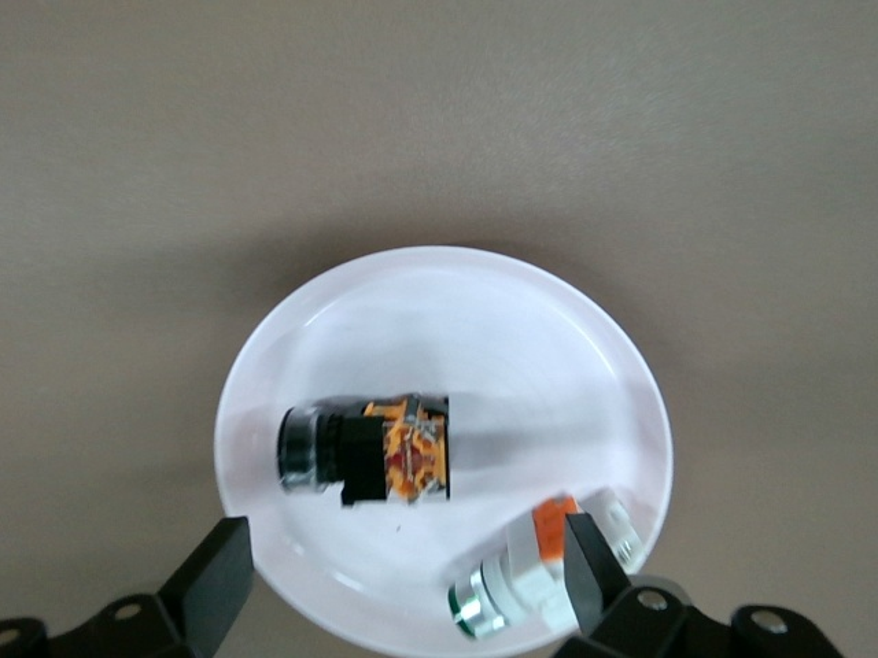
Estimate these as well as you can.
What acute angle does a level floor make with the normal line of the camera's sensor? 76°
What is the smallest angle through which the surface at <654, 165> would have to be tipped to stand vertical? 90°
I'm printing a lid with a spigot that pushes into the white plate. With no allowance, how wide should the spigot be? 0.18 m
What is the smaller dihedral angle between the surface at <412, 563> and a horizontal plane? 3°
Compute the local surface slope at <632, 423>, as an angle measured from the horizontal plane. 22°
